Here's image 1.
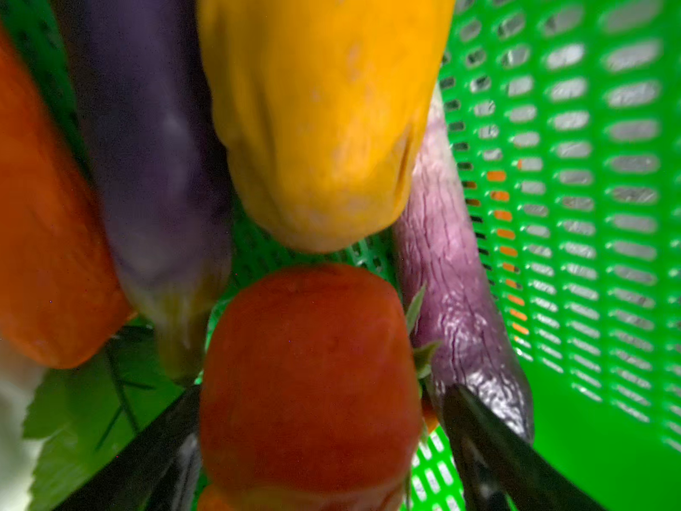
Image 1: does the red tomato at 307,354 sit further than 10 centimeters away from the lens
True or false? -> False
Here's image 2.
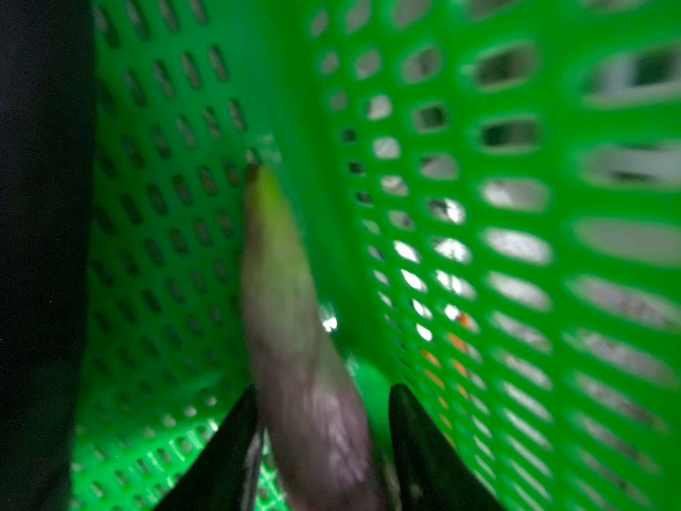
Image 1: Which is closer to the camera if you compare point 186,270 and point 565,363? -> It's point 186,270.
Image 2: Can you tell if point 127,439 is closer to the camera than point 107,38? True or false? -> False
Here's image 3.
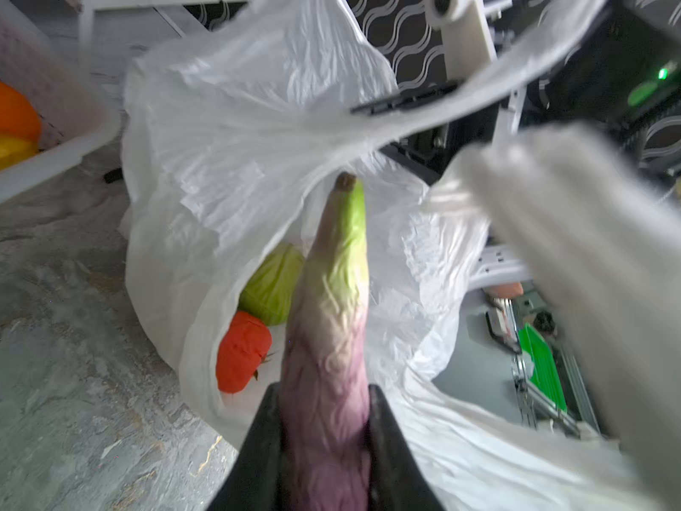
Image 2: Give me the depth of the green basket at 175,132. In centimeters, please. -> 7.0 centimeters, roughly.
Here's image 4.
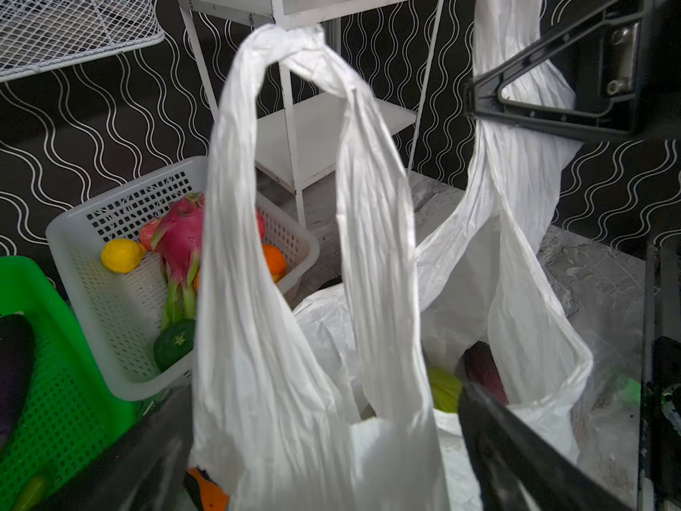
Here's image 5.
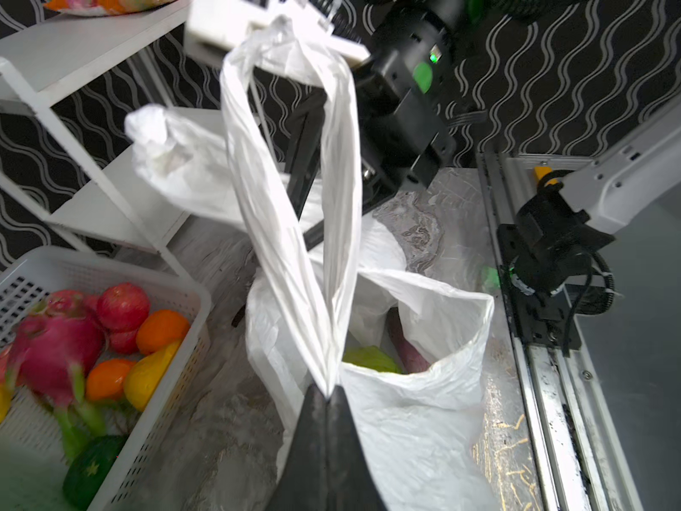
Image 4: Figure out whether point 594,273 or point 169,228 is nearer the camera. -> Looks like point 169,228.
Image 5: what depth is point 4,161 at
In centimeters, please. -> It's about 40.4 centimeters away.
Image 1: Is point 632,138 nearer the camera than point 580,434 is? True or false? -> True
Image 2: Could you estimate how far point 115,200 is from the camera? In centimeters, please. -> 7.0 centimeters.
